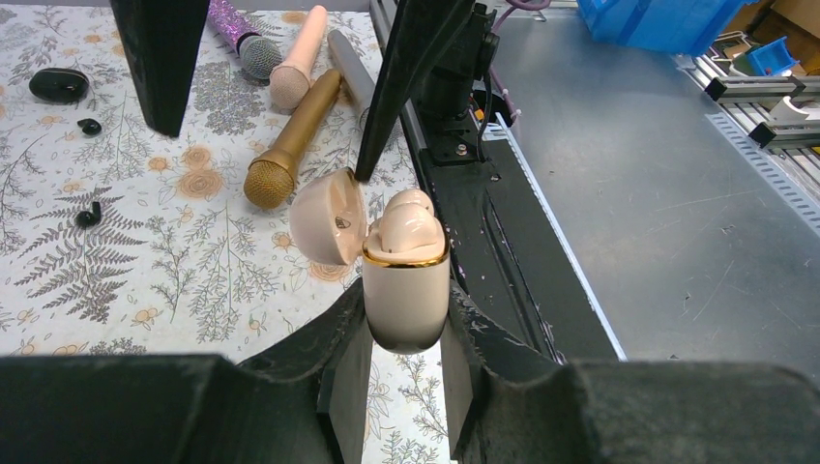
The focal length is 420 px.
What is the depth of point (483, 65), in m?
0.457
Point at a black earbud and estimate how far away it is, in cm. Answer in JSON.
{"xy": [89, 217], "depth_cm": 38.7}
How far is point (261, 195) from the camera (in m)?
0.404
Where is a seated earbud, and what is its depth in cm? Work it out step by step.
Position in the image: (408, 231)
Endpoints: (379, 233), (436, 220)
Size in pixels = √((436 − 379)² + (233 − 220)²) = 58 px
Real size ≈ 1.5 cm
Distance = focal length × real size ÷ size in pixels = 420 × 1.5 ÷ 58 = 10.9 cm
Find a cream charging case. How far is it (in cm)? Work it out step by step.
Position in the image: (405, 270)
Endpoints: (324, 176), (444, 319)
Size in pixels = √((444 − 324)² + (319 − 176)²) = 187 px
Real size ≈ 4.7 cm
Distance = focal length × real size ÷ size in pixels = 420 × 4.7 ÷ 187 = 10.6 cm
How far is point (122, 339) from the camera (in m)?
0.335
